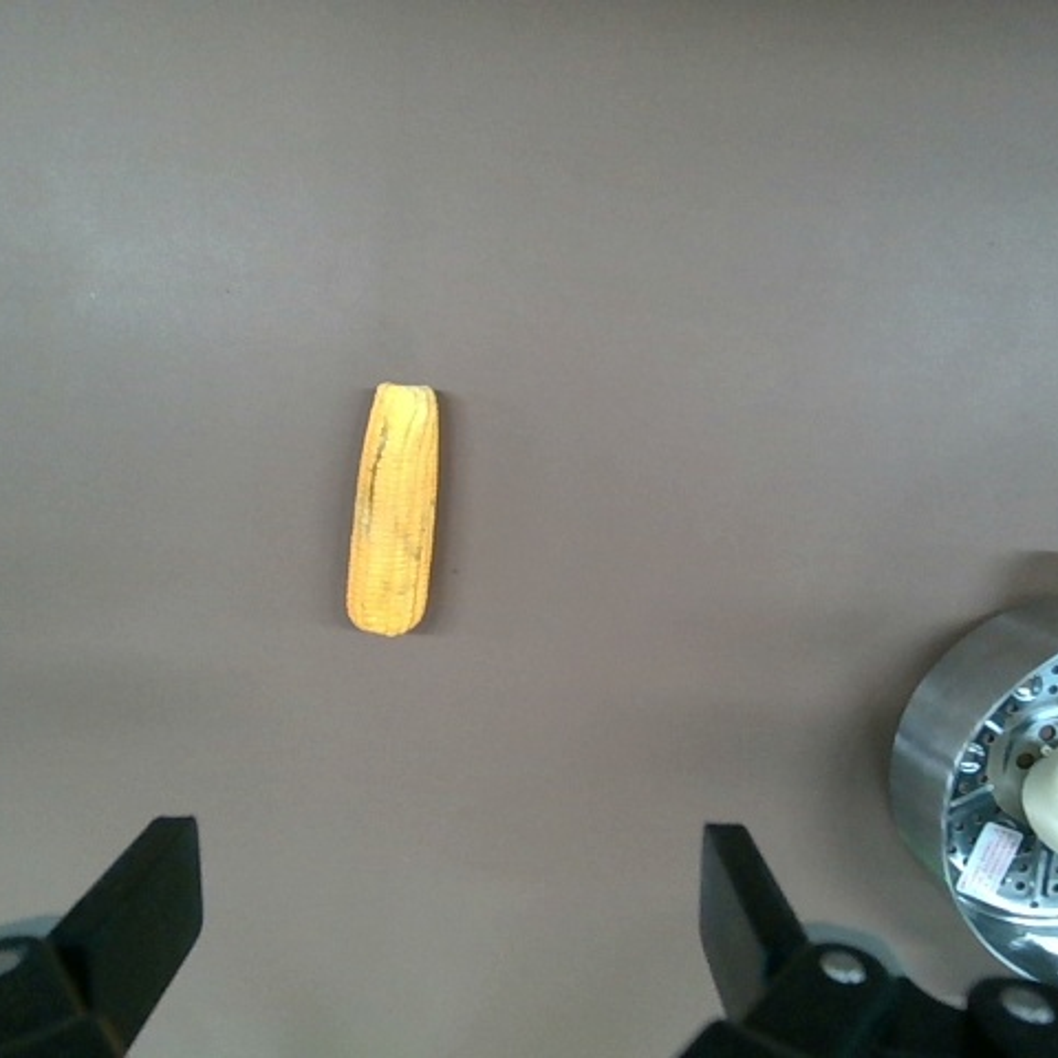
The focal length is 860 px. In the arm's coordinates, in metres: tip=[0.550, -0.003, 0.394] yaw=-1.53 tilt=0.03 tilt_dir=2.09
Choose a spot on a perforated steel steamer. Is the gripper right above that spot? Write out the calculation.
Perforated steel steamer: at (942, 772)
Where the gripper would land: (507, 545)
Gap right in the picture ≈ 0.259 m
Gap up in the picture ≈ -0.130 m
Picture right, in the arm's axes = (cos(yaw), sin(yaw)) = (cos(-1.53), sin(-1.53)) = (0.041, -0.999)
Picture up, in the arm's axes = (-sin(yaw), cos(yaw)) = (0.999, 0.041)
Move = gap right * picture right + gap up * picture up = 0.259 * (0.041, -0.999) + (-0.130) * (0.999, 0.041) = (-0.119, -0.264) m
Target = tip + move = (0.550, -0.003) + (-0.119, -0.264) = (0.431, -0.267) m
Length of the move = sqrt((-0.119)^2 + (-0.264)^2) = 0.290 m
Lined up (within 0.02 m)? 0.290 >= 0.02, so no
